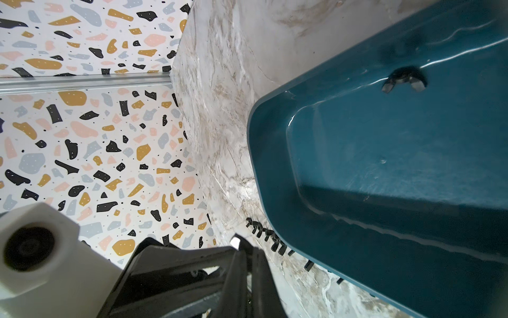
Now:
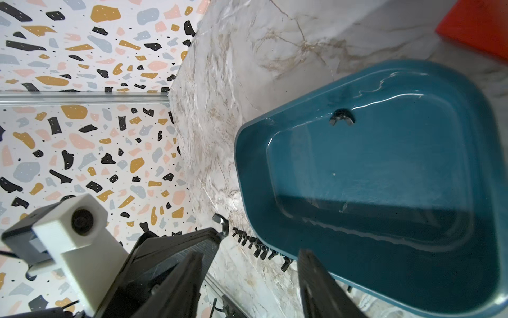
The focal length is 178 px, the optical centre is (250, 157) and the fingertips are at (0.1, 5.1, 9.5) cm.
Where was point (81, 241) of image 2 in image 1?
[26, 282]
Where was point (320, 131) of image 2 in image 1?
[365, 103]
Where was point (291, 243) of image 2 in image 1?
[318, 246]
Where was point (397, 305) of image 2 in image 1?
out of view
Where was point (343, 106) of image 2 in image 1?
[408, 63]
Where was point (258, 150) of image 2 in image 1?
[276, 132]
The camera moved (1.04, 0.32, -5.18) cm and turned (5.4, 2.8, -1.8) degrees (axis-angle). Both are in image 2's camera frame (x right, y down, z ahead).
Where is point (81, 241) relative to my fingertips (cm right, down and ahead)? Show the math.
Same point in image 1: (26, 282)
Lens distortion: small
Corrected for the turn = (26, 282) rotated by (-5.4, -2.8, 1.8) degrees = (-22, 311)
Disparity in x = -22 - 81 = -103 px
Pixels from centre = -22 - 250 = -272 px
Depth = (focal length * move right - pixels from centre * move ahead) / disparity = (178 * 1.04 - (-272) * (-5.18)) / (-103) = (185.12 - 1408.96) / (-103) = -1223.84 / (-103) = 11.9 cm
Right of the camera: about -11.3 cm
Down from the camera: about 5.2 cm
Offset = (right, down, depth) - fingertips = (-11.3, 5.2, 11.9) - (0.1, 5.1, 9.5) = (-11.4, 0.1, 2.4) cm
Would closing now pinch that exact spot? no
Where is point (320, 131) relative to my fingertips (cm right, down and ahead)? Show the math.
Same point in image 1: (365, 103)
Lens distortion: small
Corrected for the turn = (365, 103) rotated by (-5.4, -2.8, 1.8) degrees = (352, 125)
Disparity in x = 352 - 320 = 32 px
Pixels from centre = 352 - 250 = 102 px
Depth = (focal length * move right - pixels from centre * move ahead) / disparity = (178 * 1.04 - 102 * (-5.18)) / 32 = (185.12 - (-528.36)) / 32 = 713.48 / 32 = 22.3 cm
Right of the camera: about 8.8 cm
Down from the camera: about -3.1 cm
Offset = (right, down, depth) - fingertips = (8.8, -3.1, 22.3) - (0.1, 5.1, 9.5) = (8.7, -8.2, 12.8) cm
Would closing now pinch that exact spot? no
